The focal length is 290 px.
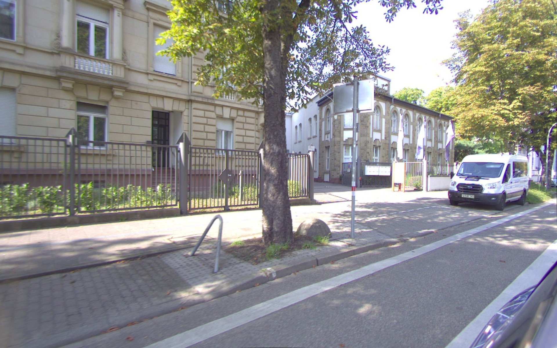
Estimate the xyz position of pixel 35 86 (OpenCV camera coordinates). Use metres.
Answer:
(-9.05, -3.07, 10.88)

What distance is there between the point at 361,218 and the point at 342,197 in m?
4.99

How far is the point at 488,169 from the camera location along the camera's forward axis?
13.6m

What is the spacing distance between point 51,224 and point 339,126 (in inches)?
877

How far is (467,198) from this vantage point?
40.7 ft

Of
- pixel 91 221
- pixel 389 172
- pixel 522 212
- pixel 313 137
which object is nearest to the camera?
pixel 91 221

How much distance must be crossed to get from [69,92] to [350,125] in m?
20.3

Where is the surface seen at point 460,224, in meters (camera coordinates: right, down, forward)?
(5.63, 1.55, 8.73)

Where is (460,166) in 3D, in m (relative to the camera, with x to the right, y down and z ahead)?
(8.87, -0.19, 13.73)

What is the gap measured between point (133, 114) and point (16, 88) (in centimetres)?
397

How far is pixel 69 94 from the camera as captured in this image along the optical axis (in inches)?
454

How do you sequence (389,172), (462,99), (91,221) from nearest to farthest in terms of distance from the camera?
(91,221), (462,99), (389,172)

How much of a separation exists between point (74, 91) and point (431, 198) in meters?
17.0

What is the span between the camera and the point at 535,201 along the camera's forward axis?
50.9ft

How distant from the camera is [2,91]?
10.5 meters

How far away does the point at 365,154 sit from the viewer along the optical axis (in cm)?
2460

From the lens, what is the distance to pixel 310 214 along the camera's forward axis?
30.0 ft

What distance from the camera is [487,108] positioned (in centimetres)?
1631

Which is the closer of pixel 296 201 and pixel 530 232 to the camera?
pixel 530 232

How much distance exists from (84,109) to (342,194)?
41.7 ft

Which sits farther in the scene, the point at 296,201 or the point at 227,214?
the point at 296,201

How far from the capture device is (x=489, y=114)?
16.3 meters

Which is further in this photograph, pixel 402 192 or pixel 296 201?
pixel 402 192
